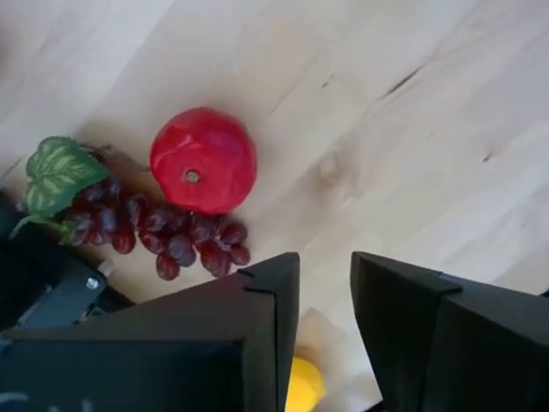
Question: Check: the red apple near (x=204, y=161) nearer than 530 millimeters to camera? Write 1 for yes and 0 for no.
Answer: 1

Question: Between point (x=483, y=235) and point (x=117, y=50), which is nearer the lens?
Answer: Point (x=117, y=50)

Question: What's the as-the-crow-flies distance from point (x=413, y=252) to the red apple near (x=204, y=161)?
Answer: Approx. 191 millimeters

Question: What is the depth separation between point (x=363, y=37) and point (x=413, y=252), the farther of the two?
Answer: Approx. 64 millimeters

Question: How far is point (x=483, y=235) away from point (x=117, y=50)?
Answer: Approx. 310 millimeters

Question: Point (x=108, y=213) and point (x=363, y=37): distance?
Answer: Approx. 206 millimeters

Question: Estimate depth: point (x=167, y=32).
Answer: Approx. 247 millimeters

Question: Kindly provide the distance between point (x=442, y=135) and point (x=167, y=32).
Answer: Approx. 204 millimeters

